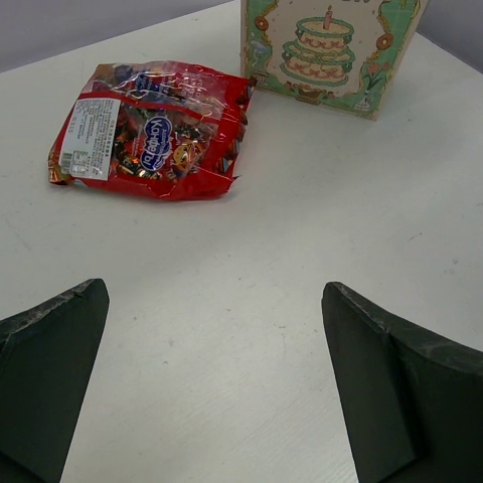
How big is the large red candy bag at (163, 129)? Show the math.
Real span ≈ 21.1 cm
Edges: (68, 116), (242, 140)
Apparent span = √((242 - 68)² + (140 - 116)²) = 176 px
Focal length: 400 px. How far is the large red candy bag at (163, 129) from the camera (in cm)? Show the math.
Depth = focal length × real span / apparent span = 400 × 21.1 / 176 = 48.0 cm
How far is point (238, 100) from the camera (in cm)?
51.7
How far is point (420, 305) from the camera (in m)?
0.418
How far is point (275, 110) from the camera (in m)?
0.566
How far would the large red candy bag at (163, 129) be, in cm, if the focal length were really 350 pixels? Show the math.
Depth = focal length × real span / apparent span = 350 × 21.1 / 176 = 42.0 cm
